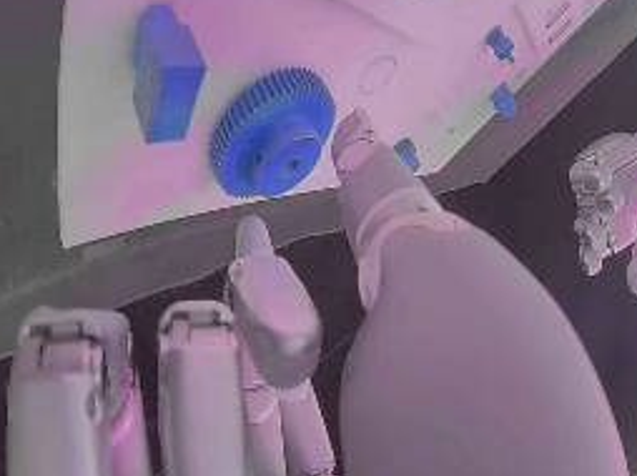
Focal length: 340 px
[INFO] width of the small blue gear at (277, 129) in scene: 6 cm
